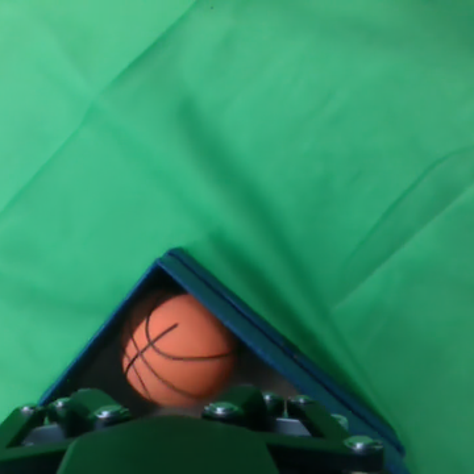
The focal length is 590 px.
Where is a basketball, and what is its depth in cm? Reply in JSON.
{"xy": [179, 350], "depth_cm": 28.2}
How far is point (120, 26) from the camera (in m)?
0.346
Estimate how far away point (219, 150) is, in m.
0.339
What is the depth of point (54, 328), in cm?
35.5
